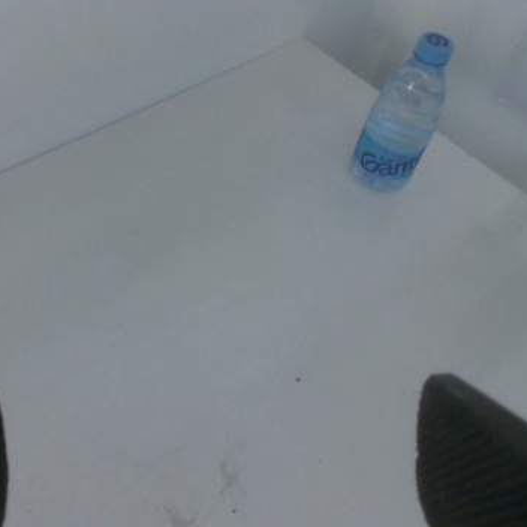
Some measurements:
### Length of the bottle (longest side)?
Based on the photo, the length of the bottle is estimated at 16.2 cm.

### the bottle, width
The width of the bottle is 5.6 cm.

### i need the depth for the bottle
The distance between the camera and the bottle comes out to 61.9 cm.

